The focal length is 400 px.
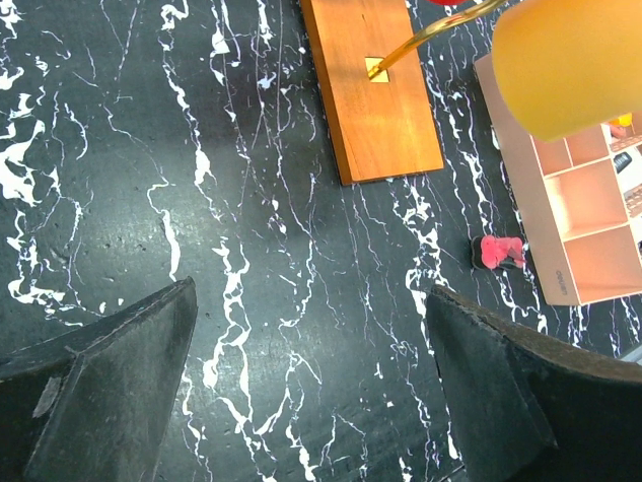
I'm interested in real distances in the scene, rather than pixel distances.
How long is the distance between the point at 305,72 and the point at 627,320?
60.6cm

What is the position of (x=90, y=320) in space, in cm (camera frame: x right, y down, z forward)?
(-15.8, 5.4, 26.7)

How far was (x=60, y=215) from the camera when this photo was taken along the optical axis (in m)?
0.265

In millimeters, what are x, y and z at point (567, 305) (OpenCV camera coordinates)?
(333, 88, 537)

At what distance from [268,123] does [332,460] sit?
300 millimetres

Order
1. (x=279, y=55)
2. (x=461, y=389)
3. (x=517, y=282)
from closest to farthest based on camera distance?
(x=461, y=389) < (x=279, y=55) < (x=517, y=282)

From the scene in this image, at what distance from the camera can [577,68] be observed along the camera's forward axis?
0.624ft

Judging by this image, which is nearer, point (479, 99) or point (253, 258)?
point (253, 258)

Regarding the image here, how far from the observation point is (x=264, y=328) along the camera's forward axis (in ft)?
1.071

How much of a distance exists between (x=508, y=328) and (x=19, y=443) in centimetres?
10.1

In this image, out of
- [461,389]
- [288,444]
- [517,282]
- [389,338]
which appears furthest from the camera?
[517,282]

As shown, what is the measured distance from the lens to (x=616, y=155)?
1.689 feet

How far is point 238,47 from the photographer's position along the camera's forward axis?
1.125 feet

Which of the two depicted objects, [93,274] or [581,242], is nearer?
[93,274]

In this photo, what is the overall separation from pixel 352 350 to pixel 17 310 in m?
0.258

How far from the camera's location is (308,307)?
1.142 ft

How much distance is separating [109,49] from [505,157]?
44.4cm

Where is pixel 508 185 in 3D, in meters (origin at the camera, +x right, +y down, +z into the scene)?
(0.237, -0.070, 0.503)

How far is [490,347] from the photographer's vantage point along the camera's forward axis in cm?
9.5

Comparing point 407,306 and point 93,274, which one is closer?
point 93,274

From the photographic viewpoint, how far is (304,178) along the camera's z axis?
0.361 metres

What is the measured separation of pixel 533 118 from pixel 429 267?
0.741ft

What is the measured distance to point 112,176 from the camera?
0.283 meters
